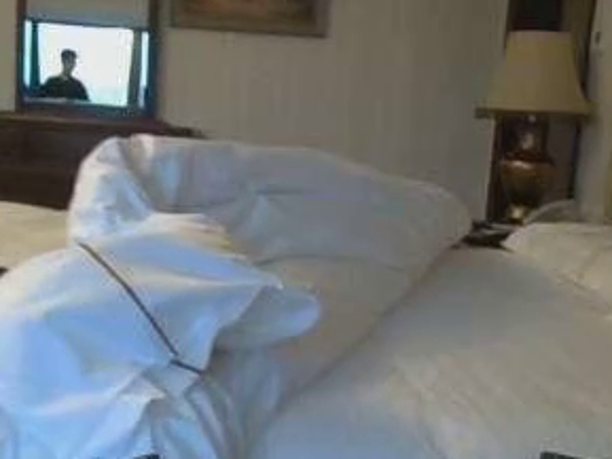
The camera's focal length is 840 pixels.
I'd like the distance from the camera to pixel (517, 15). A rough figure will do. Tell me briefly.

From the viewpoint of this photo, pixel (517, 15) is 424 cm away.

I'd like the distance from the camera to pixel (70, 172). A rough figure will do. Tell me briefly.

From the viewpoint of this photo, pixel (70, 172) is 390 cm away.

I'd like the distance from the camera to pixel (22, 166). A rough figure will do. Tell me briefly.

From the viewpoint of this photo, pixel (22, 166) is 387 cm away.

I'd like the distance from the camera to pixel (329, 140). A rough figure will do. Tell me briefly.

From the viewpoint of this photo, pixel (329, 140) is 442 cm away.

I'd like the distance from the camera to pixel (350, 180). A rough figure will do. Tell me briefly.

From the viewpoint of this photo, pixel (350, 180) is 150 cm away.

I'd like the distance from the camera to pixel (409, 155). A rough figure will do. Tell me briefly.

From the viewpoint of this photo, pixel (409, 155) is 445 cm away.

